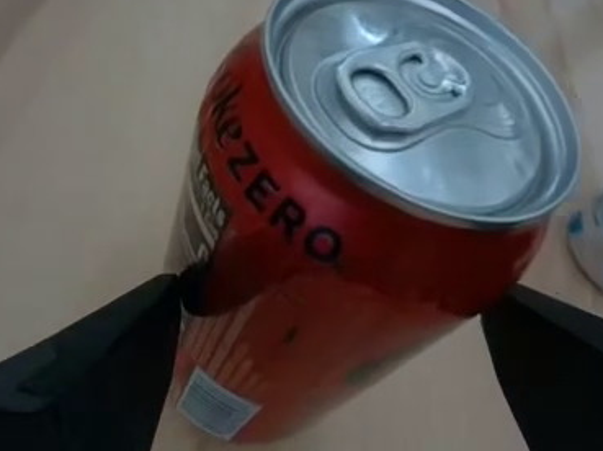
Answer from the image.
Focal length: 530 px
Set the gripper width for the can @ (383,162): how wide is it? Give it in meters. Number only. 0.054
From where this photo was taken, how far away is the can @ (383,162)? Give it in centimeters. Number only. 7.6
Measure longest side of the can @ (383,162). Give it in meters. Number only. 0.104
